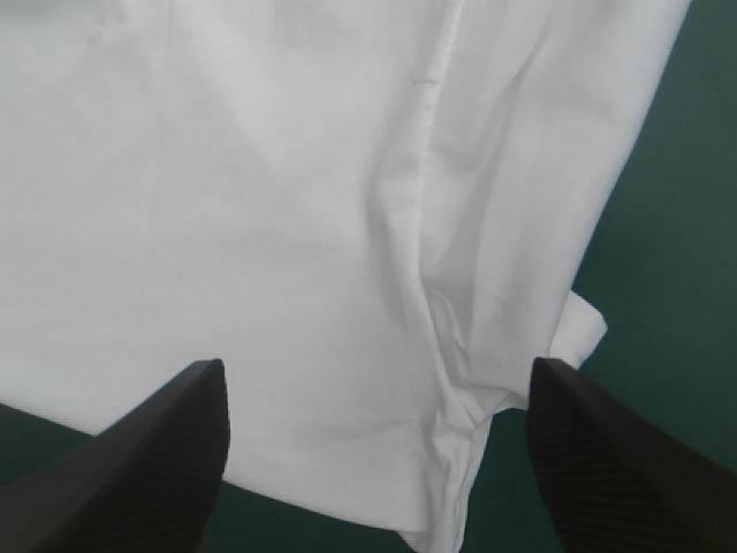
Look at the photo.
Along the camera's viewing axis, the spot at 252,501 is 10 in out.
Relative to the camera, the spot at 301,81 sits at a depth of 8 in.
Looking at the spot at 310,247 and the spot at 489,84, the one further back is the spot at 310,247.
The camera's distance to the spot at 93,136 comes out to 10 in.
